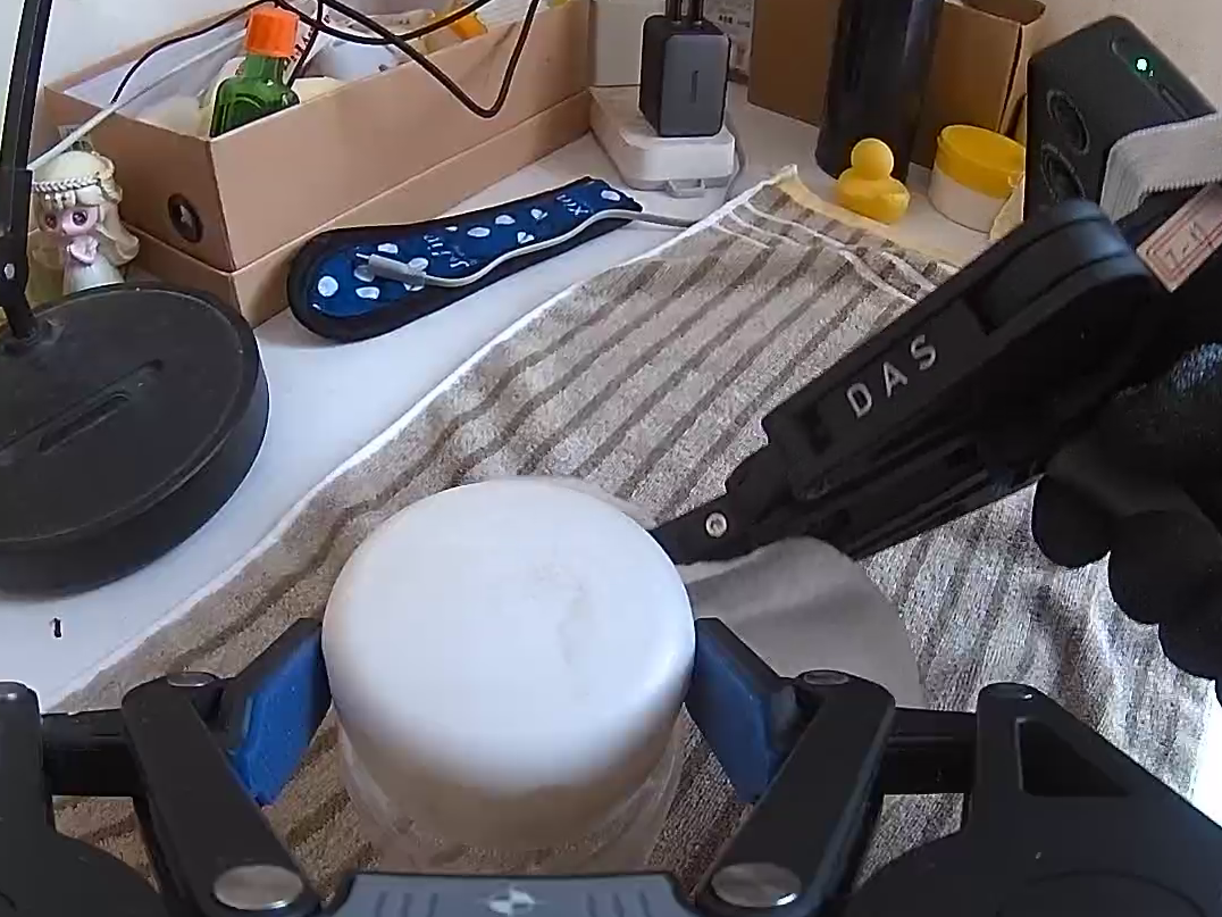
**Question:** Quick check: width of the white lid seen at (507, 636) in cm?
**Answer:** 5.6

**Question:** The striped towel seen at (639, 385) from the cardboard box seen at (986, 47), distance in cm?
**Answer:** 34.2

**Question:** Does the white lid seen at (507, 636) or the striped towel sit farther from the camera?
**Answer:** striped towel

